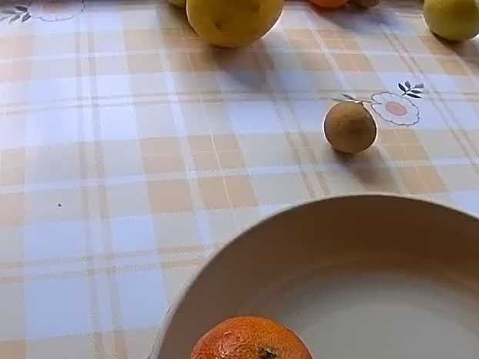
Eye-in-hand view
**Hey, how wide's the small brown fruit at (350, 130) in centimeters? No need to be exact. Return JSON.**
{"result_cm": 3}

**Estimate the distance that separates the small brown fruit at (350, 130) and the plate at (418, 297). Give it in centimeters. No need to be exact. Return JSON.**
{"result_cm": 9}

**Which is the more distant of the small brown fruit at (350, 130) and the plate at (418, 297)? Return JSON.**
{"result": "small brown fruit"}

